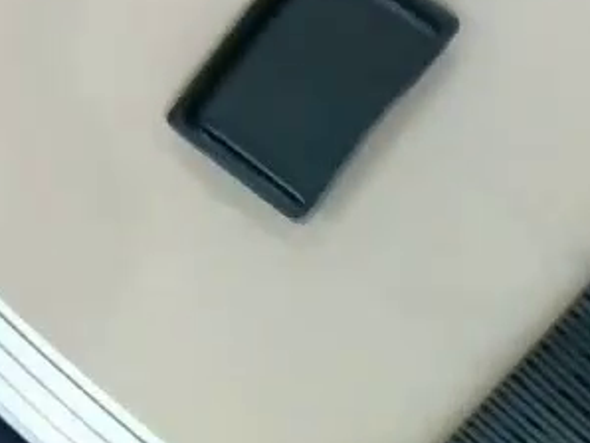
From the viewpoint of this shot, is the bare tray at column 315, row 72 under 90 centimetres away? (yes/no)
yes
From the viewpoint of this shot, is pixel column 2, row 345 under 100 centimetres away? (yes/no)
yes
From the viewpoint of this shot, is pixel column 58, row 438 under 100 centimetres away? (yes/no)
yes
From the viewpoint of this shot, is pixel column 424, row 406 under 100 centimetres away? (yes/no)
yes
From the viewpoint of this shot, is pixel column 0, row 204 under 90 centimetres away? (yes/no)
yes
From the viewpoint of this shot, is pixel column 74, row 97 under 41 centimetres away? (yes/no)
no
